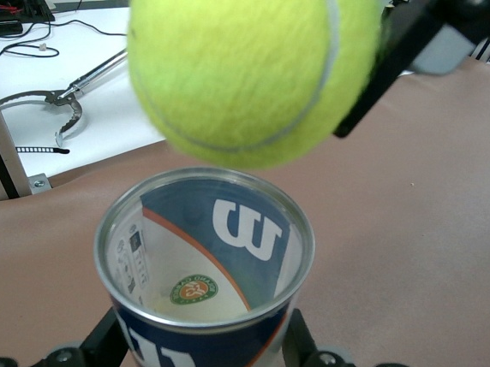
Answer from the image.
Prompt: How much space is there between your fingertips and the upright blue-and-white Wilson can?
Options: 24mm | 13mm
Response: 24mm

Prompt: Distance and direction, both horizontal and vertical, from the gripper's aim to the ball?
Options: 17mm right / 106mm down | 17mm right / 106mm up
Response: 17mm right / 106mm up

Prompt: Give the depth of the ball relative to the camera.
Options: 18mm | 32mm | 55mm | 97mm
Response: 97mm

